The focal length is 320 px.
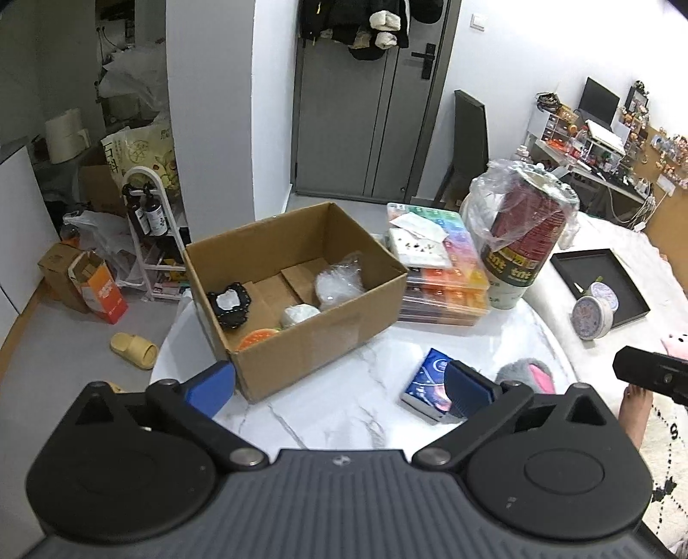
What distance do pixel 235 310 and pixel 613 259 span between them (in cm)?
148.9

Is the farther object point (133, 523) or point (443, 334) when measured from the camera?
point (443, 334)

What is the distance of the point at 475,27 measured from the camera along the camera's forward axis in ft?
3.80

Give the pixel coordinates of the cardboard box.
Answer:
(301,318)

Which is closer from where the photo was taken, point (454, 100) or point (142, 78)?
point (142, 78)

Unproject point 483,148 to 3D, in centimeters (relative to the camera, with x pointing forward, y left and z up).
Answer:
(128.5, -66.9, 64.8)

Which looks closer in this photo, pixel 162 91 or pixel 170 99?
pixel 170 99

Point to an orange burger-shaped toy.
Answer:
(258,338)

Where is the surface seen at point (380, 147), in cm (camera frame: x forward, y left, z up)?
(173.7, -23.6, 82.0)

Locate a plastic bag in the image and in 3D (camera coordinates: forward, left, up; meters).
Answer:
(490, 195), at (0.377, -0.198, 0.121)

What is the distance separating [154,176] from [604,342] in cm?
152.2

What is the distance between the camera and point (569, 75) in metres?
1.22

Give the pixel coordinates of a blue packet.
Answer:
(428,389)

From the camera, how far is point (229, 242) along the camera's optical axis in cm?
35.6

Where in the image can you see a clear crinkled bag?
(340, 284)

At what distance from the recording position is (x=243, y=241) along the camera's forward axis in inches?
14.46

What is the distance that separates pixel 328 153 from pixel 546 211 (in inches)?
64.82

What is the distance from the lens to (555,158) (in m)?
1.35

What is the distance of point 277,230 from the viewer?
0.39 metres

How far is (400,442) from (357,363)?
0.11 metres

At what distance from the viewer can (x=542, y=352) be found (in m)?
0.40

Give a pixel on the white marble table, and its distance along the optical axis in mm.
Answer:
[344,413], 322 mm

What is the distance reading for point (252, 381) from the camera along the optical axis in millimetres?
277
